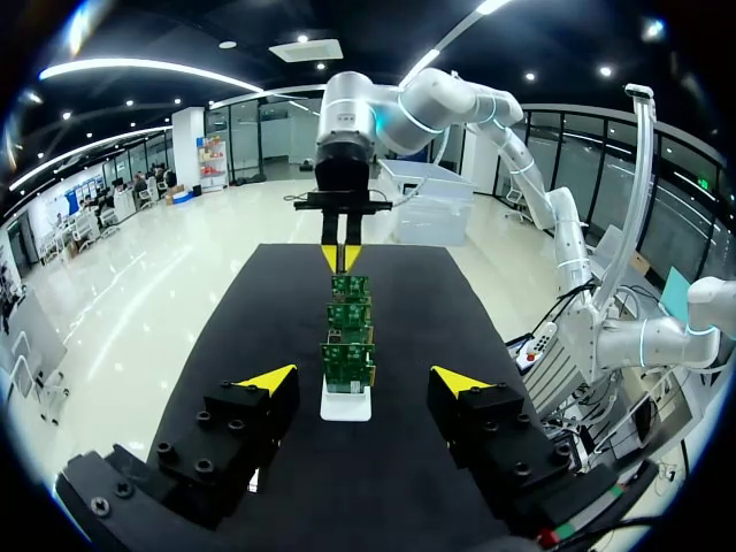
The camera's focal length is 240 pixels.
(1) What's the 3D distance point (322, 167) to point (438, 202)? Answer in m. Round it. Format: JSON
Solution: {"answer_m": 2.38}
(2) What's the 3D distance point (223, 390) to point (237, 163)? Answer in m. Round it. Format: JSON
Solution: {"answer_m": 6.42}
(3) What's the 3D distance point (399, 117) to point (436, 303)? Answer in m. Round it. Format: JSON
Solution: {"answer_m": 0.44}
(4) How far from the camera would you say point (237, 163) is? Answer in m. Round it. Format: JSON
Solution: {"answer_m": 4.81}
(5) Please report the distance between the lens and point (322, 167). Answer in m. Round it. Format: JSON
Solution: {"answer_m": 0.26}
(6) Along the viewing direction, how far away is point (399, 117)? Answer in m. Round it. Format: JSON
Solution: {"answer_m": 0.34}
